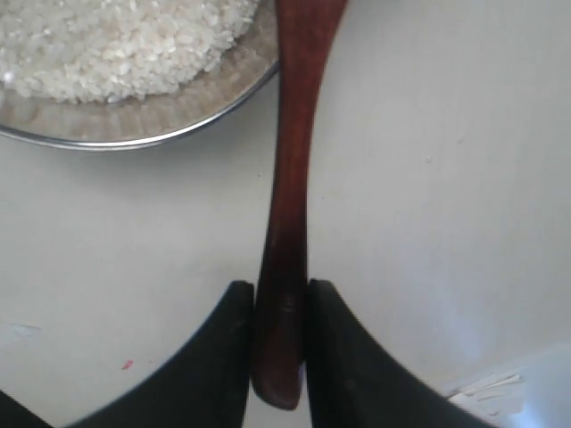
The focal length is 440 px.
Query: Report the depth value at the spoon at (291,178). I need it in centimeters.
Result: The depth is 10.1 centimeters.
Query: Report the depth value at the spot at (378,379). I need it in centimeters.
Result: The depth is 7.2 centimeters.
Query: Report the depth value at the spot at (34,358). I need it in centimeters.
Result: The depth is 30.9 centimeters.
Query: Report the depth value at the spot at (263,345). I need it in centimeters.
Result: The depth is 10.5 centimeters.
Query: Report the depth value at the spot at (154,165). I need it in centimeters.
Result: The depth is 23.8 centimeters.
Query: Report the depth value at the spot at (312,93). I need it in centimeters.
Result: The depth is 9.7 centimeters.
